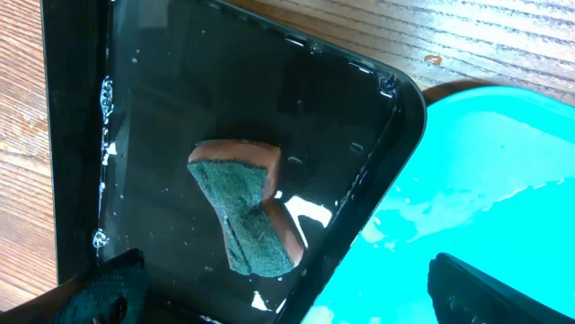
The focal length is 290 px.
how far is the black tray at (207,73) off the gripper line vertically in the hand cam
Report lengths in cm. Jog 4.4 centimetres up.
Would you say the sponge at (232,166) is less than 4.7 centimetres from the gripper's fingertips? no
How big is the gap between the gripper tips and the light blue plate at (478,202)? Report lengths in cm. 13.8 centimetres, roughly.
Teleop check — nudging the hand 5 centimetres forward, would it still be short of the black tray? yes
How far must the arm move sideways so the gripper is aligned with the black tray? Report lengths in cm. That's 4.8 centimetres to the left.
